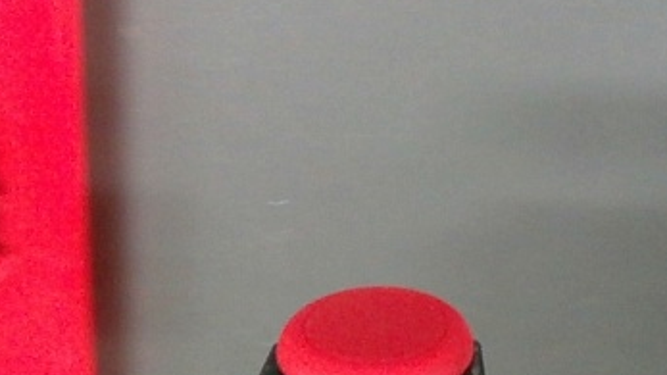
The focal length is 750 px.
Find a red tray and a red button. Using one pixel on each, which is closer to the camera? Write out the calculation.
Red tray: at (14, 10), depth ~ 37.1 cm
Red button: at (377, 349), depth ~ 13.8 cm
Depths: 13.8 < 37.1
Closer: red button
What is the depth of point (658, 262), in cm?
40.1
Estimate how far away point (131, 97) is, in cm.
38.5
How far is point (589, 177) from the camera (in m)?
0.388
